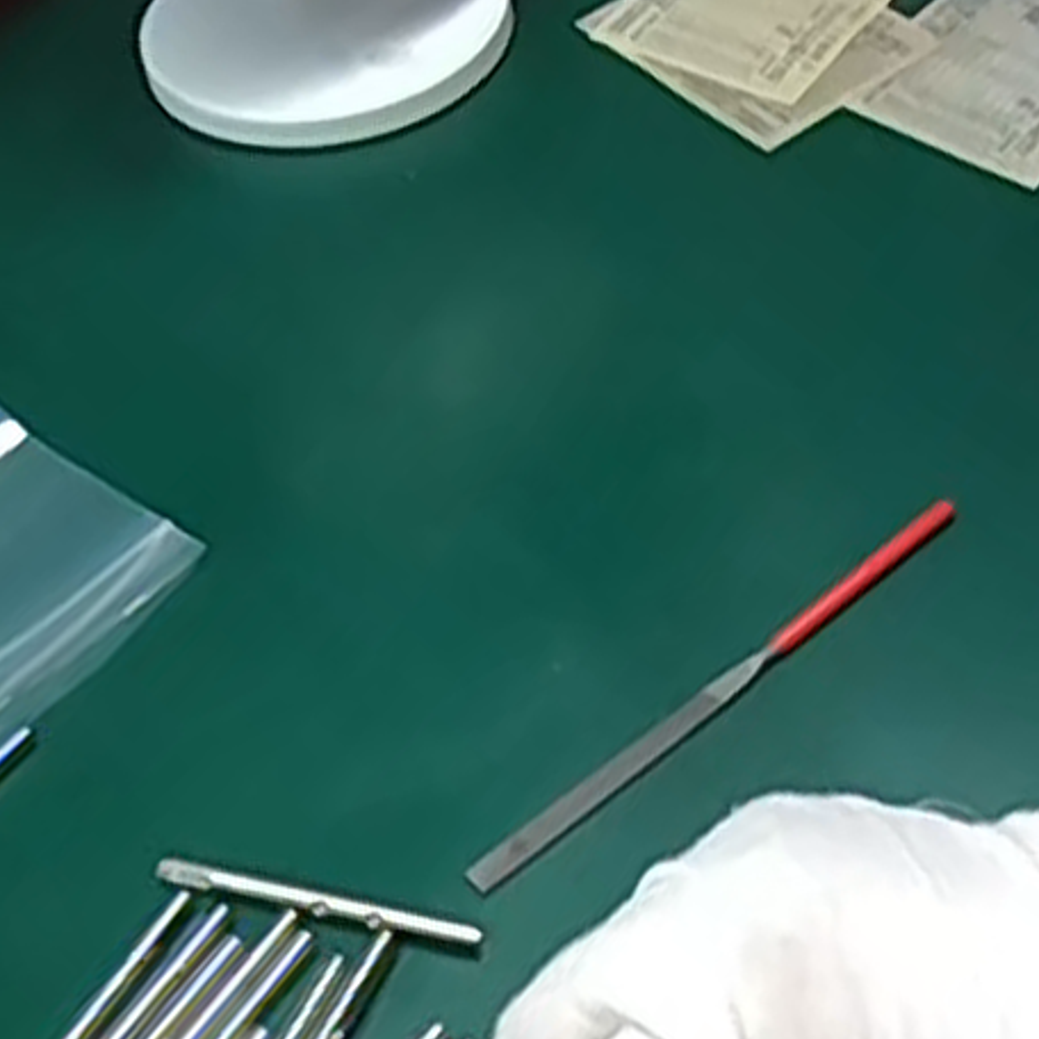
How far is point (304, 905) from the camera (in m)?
0.367
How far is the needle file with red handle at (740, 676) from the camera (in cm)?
40.8
